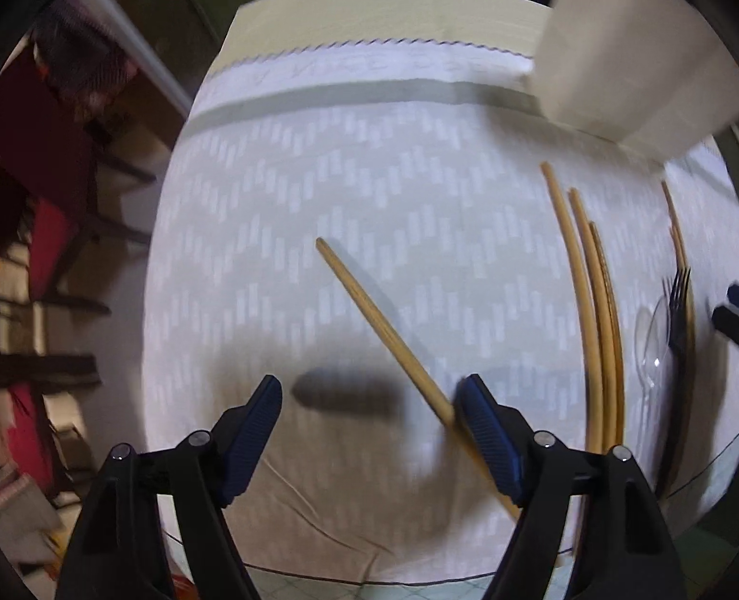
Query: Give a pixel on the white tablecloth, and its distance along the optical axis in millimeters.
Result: (374, 193), 128 millimetres
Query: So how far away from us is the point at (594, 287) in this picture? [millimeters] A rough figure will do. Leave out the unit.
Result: 116
